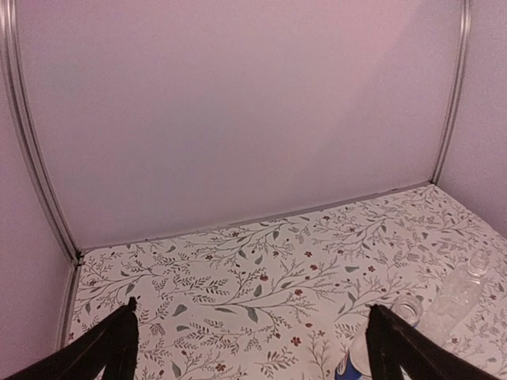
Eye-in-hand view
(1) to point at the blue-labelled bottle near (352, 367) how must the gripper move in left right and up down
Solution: 11.2 cm right, 19.7 cm down
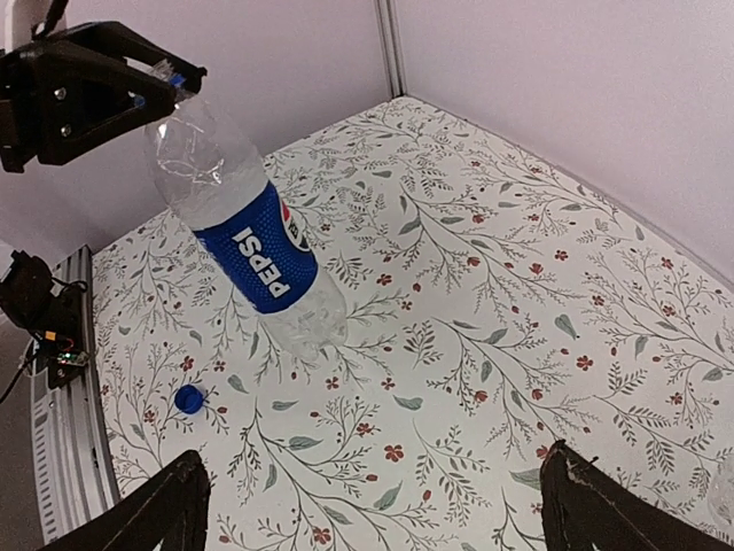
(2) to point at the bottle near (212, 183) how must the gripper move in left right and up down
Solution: 8.3 cm left, 4.9 cm up
